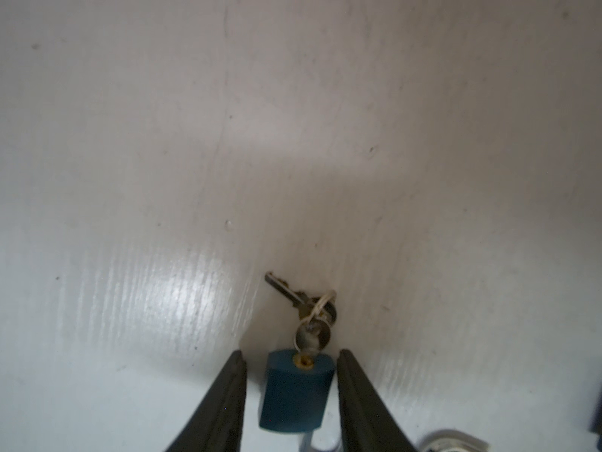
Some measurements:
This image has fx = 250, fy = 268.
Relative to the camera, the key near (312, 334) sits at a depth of 9.5 centimetres.
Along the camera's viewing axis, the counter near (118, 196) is 8.1 centimetres out.
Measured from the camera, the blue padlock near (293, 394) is 9.2 centimetres away.
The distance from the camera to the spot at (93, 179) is 7.9 centimetres.
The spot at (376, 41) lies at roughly 7.8 centimetres from the camera.
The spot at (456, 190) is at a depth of 8.9 centimetres.
